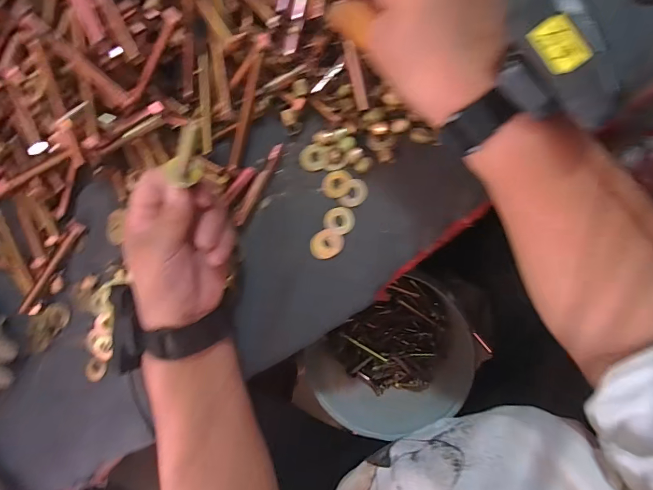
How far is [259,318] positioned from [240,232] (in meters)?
0.083

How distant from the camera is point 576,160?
0.693ft

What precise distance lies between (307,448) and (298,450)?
1.4cm

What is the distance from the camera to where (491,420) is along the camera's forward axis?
1.009ft

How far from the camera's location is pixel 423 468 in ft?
0.915

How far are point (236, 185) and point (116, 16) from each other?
15.0 cm

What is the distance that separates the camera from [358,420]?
0.580 metres

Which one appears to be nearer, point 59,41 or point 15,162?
point 59,41

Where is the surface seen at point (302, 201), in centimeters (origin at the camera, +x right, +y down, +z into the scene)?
(-2.2, -4.0, 34.7)

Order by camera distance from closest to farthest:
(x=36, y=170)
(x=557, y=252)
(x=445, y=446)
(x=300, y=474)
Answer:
(x=557, y=252) < (x=445, y=446) < (x=36, y=170) < (x=300, y=474)

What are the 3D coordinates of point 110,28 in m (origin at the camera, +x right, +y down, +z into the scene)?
(-0.160, -0.161, 0.277)

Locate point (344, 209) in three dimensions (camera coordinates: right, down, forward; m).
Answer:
(0.016, -0.032, 0.334)

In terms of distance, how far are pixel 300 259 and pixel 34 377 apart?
315 mm

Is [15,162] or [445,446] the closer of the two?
[445,446]

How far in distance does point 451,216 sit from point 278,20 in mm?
219

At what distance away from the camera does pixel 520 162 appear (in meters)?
0.223

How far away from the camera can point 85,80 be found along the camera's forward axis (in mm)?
308

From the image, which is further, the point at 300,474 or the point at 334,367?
the point at 334,367

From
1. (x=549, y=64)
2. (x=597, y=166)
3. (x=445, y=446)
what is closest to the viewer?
(x=549, y=64)

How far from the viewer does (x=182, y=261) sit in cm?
27.4

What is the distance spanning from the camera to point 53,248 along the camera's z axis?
14.93 inches

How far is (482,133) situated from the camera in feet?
0.716

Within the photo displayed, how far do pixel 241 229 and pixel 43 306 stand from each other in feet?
0.750
